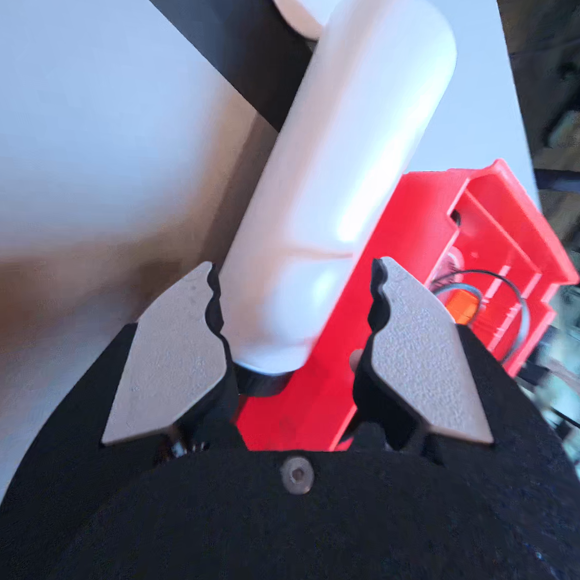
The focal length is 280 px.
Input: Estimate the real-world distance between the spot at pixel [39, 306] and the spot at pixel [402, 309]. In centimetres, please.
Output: 18.0 cm
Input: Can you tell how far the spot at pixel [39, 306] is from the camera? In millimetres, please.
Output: 151 mm
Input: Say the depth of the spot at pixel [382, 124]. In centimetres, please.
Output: 12.1 cm
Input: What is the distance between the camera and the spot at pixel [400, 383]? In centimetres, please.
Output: 7.0 cm
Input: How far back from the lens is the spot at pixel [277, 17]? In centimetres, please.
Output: 14.4 cm
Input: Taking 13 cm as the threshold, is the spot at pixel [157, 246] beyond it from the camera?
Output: yes
